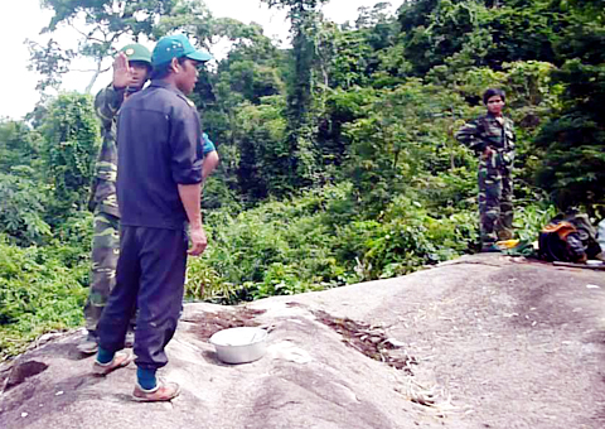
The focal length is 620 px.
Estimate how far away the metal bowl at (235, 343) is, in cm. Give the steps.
Endpoints: (209, 342), (268, 336)
Physical span ≈ 31.9 cm
Apparent span = √((268 − 209)² + (342 − 336)²) = 59 px
Depth = focal length × physical span / apparent span = 620 × 31.9 / 59 = 335.2 cm
